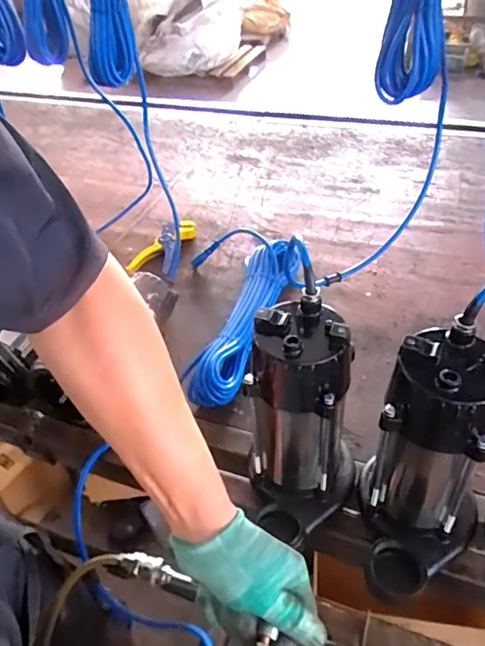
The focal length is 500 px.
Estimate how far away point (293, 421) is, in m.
0.461
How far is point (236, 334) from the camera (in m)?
0.759
